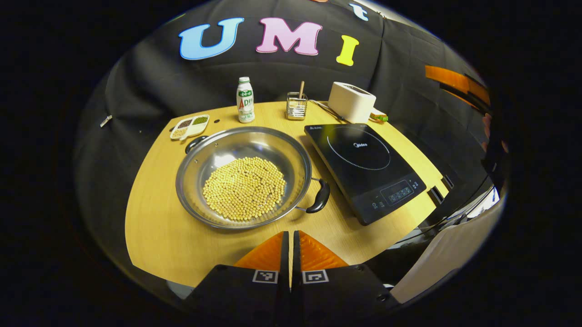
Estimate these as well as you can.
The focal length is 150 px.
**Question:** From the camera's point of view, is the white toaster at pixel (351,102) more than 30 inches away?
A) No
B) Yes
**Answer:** A) No

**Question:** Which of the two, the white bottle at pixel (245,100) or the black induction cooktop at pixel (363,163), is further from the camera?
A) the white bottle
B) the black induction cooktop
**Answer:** A) the white bottle

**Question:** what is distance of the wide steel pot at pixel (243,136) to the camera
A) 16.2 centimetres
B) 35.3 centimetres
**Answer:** B) 35.3 centimetres

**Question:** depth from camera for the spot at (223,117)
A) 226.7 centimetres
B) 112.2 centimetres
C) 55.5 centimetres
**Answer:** C) 55.5 centimetres

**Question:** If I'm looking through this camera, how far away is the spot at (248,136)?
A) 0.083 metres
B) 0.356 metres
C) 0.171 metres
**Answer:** B) 0.356 metres

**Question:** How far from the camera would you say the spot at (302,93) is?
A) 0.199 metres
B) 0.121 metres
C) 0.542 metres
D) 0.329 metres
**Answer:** C) 0.542 metres

